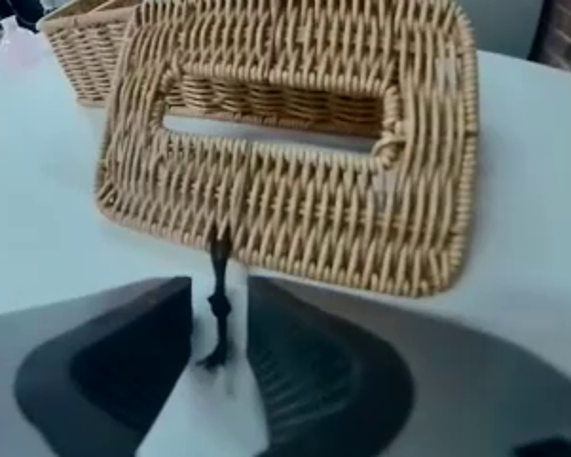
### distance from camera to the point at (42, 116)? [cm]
22.0 cm.

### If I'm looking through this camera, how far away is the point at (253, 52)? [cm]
11.5 cm.

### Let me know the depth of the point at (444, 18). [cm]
9.7 cm.

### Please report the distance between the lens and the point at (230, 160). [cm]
12.4 cm.

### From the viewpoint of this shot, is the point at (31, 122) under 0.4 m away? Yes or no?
Yes.

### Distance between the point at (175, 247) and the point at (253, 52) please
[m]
0.104 m.

